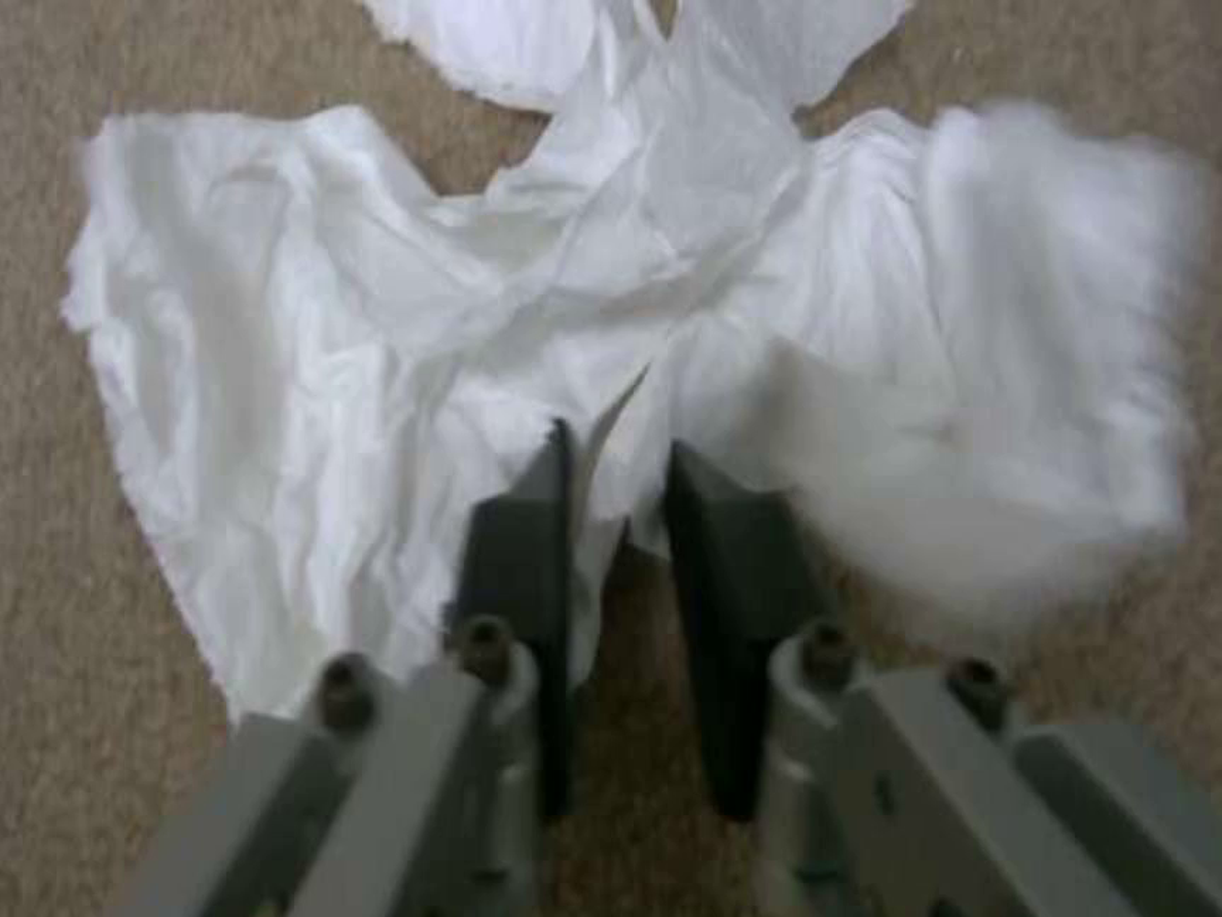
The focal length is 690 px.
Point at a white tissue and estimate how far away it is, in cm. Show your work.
Location: (354, 382)
Opposite edges: (96, 381), (1194, 271)
Span in the image = sqrt((1194 - 96)^2 + (381 - 271)^2) = 1103 px
Actual span: about 21.1 cm
Depth = focal length * actual span / span in the image = 690 * 21.1 / 1103 = 13.2 cm
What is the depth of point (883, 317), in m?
0.13
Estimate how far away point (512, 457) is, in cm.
12.5
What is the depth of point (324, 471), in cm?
12.6
